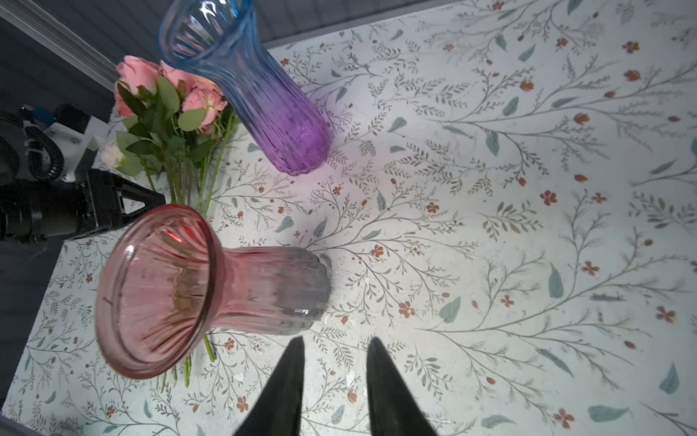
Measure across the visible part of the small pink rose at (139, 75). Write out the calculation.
Real size: about 6.2 cm
Edges: (118, 72), (156, 78)
Size in pixels = sqrt((156 - 118)^2 + (78 - 72)^2) = 38 px
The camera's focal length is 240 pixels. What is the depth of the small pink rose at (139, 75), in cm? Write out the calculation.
Depth = focal length * real size / size in pixels = 240 * 6.2 / 38 = 39.2 cm
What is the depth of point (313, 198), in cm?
38.3
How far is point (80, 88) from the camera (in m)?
0.621
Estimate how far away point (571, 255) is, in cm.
26.5
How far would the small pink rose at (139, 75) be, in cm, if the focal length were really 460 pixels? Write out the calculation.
Depth = focal length * real size / size in pixels = 460 * 6.2 / 38 = 75.1 cm
